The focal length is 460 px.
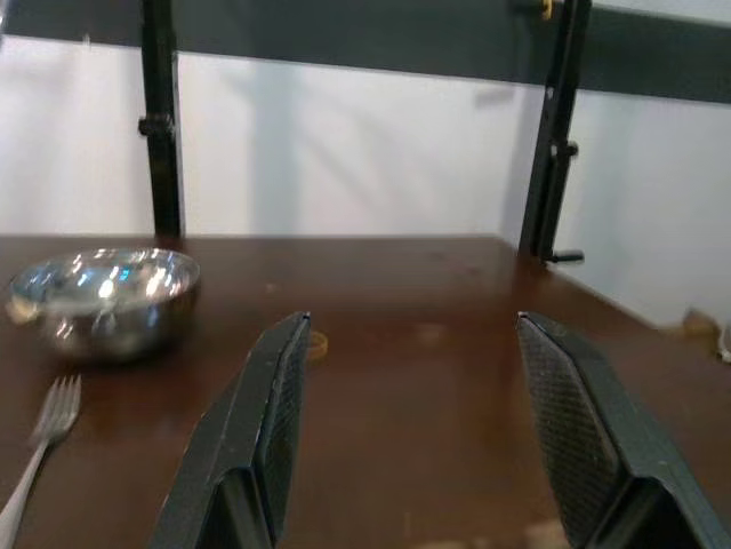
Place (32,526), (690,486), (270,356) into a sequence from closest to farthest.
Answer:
(690,486) → (270,356) → (32,526)

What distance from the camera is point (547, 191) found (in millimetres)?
1028

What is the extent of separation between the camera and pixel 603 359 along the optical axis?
0.282ft

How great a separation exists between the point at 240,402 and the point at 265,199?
890 millimetres

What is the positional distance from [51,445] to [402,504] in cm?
23.5

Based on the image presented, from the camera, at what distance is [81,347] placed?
371 millimetres

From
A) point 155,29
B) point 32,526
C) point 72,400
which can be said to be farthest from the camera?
point 155,29

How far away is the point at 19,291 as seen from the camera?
389 mm

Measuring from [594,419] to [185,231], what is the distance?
2.912 feet

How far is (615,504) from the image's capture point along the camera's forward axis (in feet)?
0.228

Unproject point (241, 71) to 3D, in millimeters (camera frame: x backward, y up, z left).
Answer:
(-868, 368, 231)

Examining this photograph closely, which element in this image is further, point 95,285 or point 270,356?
point 95,285

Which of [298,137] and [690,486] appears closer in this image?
[690,486]

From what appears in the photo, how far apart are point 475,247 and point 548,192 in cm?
29.1

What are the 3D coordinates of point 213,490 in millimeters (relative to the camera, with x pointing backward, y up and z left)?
(-64, -31, 21)

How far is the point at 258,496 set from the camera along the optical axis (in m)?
0.069

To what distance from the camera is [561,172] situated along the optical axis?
101.3 centimetres

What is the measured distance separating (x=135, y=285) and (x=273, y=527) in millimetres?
447

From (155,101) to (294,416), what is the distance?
2.582 feet

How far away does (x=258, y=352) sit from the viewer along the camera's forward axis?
90mm

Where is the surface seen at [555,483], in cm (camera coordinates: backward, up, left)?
(-8.9, -4.1, -3.6)

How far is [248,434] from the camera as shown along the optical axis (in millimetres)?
72

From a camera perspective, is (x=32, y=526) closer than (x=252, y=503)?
No
